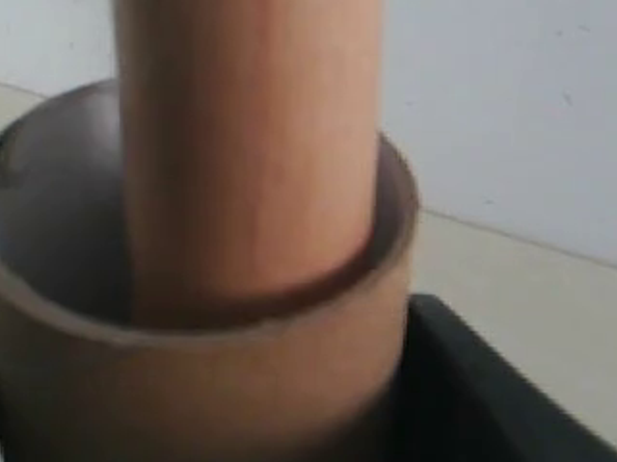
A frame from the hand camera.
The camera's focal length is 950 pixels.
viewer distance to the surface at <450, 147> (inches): 20.6
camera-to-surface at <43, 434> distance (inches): 3.8
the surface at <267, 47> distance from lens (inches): 3.0
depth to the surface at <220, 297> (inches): 3.6
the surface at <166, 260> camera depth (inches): 3.6
